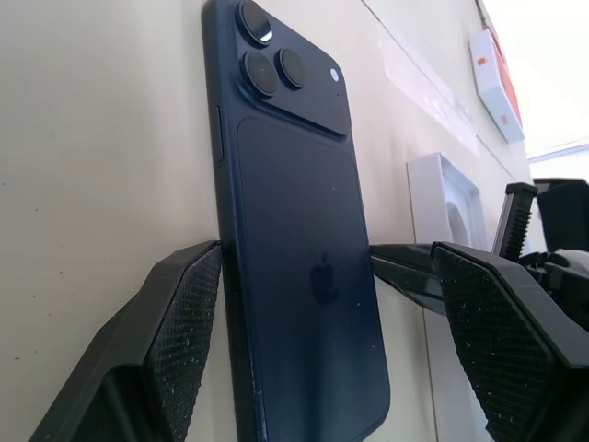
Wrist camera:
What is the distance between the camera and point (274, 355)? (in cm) Around 10.0 cm.
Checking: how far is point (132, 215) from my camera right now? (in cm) Somewhere near 8.9 cm.
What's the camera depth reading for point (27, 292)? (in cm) 7.1 cm.
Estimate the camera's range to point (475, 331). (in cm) Roughly 7.9 cm.
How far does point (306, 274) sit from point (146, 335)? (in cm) Straight line: 6.5 cm.
